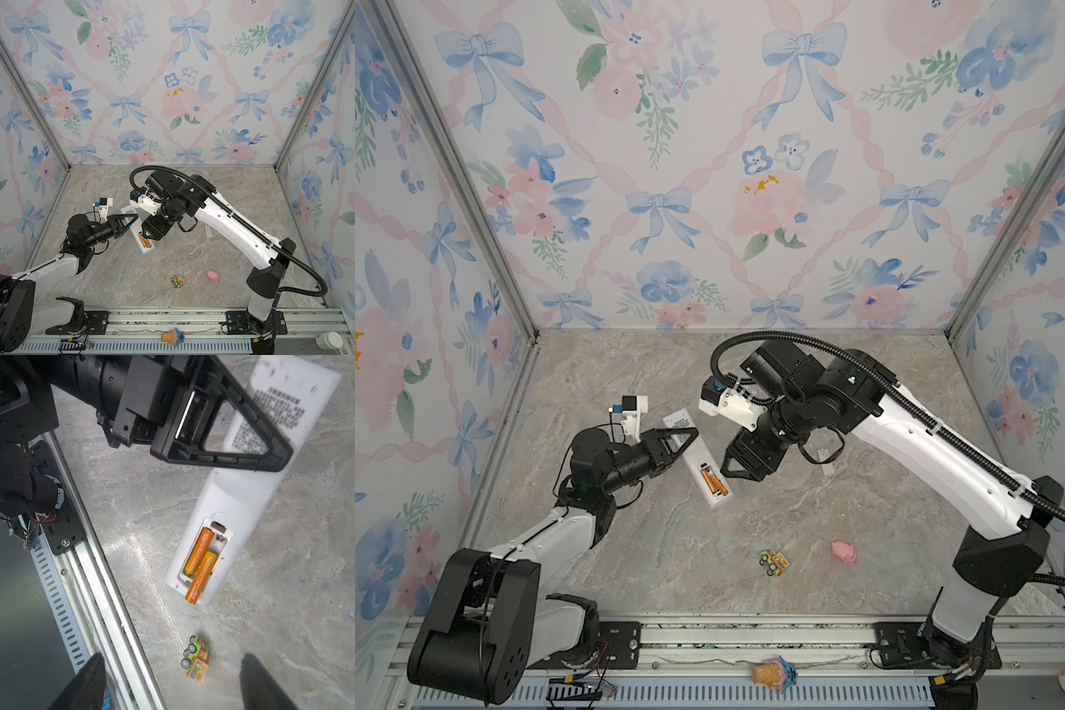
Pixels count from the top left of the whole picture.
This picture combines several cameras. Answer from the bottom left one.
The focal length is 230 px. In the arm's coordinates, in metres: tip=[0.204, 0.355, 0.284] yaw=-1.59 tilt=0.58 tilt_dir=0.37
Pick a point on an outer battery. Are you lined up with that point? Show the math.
Outer battery: at (201, 577)
Where the gripper would land: (200, 605)
Gap right in the picture ≈ 0.003 m
Gap up in the picture ≈ 0.024 m
Picture right, in the arm's axes = (cos(yaw), sin(yaw)) = (cos(-1.59), sin(-1.59)) = (-0.019, -1.000)
Picture up, in the arm's axes = (-sin(yaw), cos(yaw)) = (1.000, -0.019)
Move = gap right · picture right + gap up · picture up = 0.003 · (-0.019, -1.000) + 0.024 · (1.000, -0.019) = (0.024, -0.003) m
New position = tip + move = (0.204, 0.355) + (0.024, -0.003) = (0.228, 0.352) m
Distance to move = √(0.024² + (-0.003)²) = 0.024 m
Lined up (within 0.02 m)? 0.024 ≥ 0.02, so no
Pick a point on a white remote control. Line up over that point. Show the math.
White remote control: at (246, 485)
Where the gripper would land: (200, 605)
Gap right in the picture ≈ 0.037 m
Gap up in the picture ≈ 0.087 m
Picture right, in the arm's axes = (cos(yaw), sin(yaw)) = (cos(-1.59), sin(-1.59)) = (-0.019, -1.000)
Picture up, in the arm's axes = (-sin(yaw), cos(yaw)) = (1.000, -0.019)
Move = gap right · picture right + gap up · picture up = 0.037 · (-0.019, -1.000) + 0.087 · (1.000, -0.019) = (0.086, -0.039) m
New position = tip + move = (0.204, 0.355) + (0.086, -0.039) = (0.290, 0.316) m
Distance to move = √(0.086² + (-0.039)²) = 0.094 m
Lined up before moving (within 0.02 m)? 0.094 ≥ 0.02, so no
